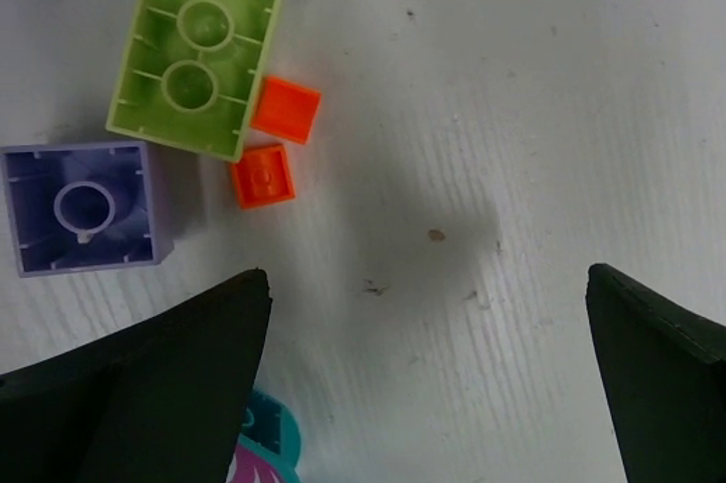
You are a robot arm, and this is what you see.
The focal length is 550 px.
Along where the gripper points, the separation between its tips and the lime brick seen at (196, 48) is 3.7 cm.
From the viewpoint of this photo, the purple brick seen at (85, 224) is 13.6 cm away.
